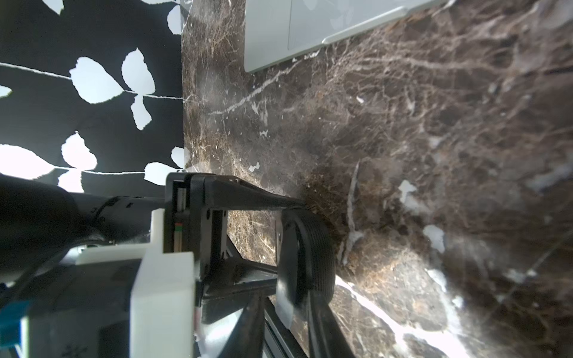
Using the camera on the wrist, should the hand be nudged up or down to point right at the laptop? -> up
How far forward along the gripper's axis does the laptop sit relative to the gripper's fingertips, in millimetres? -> approximately 148mm
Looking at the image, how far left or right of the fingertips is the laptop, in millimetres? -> right 3mm
